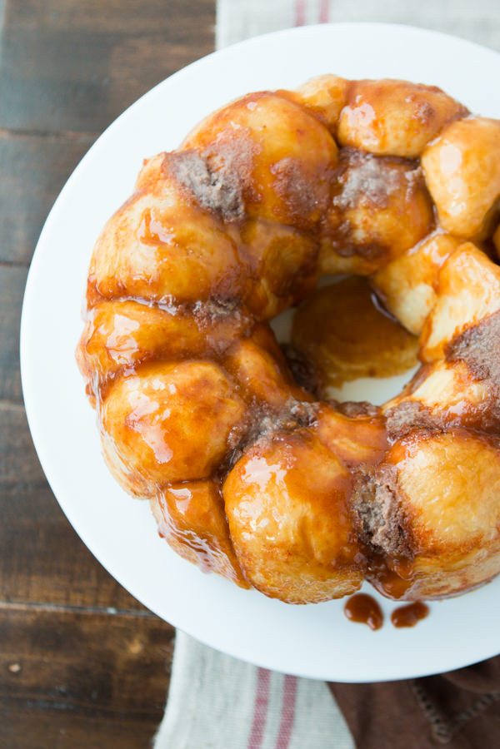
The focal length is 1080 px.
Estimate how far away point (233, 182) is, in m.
0.501
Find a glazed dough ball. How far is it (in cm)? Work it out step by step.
Pixel: (293, 519)
Edges: (272, 441), (315, 601)
Apparent span = √((315 - 272)² + (601 - 441)²) = 166 px
Real span ≈ 7.3 cm
Distance = focal length × real span / apparent span = 1080 × 7.3 / 166 = 47.5 cm
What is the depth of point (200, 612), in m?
0.546
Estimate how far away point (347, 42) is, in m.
0.579
